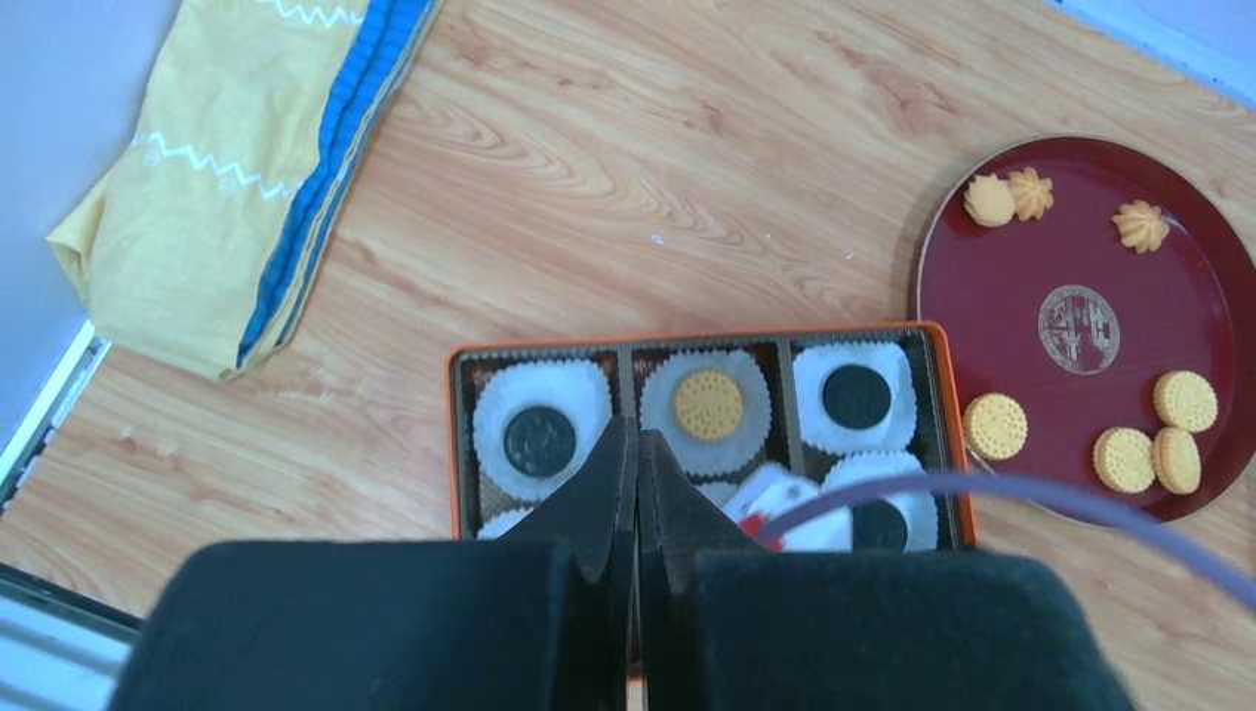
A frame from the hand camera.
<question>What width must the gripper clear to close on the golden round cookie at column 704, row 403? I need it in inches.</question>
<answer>2 inches.</answer>
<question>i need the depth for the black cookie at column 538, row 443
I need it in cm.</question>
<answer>41 centimeters.</answer>
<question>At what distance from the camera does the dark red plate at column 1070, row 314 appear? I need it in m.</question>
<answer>0.50 meters.</answer>
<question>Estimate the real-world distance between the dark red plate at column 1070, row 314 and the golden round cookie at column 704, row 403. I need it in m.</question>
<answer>0.31 meters.</answer>
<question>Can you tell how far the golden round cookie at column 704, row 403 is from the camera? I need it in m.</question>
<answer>0.43 meters.</answer>
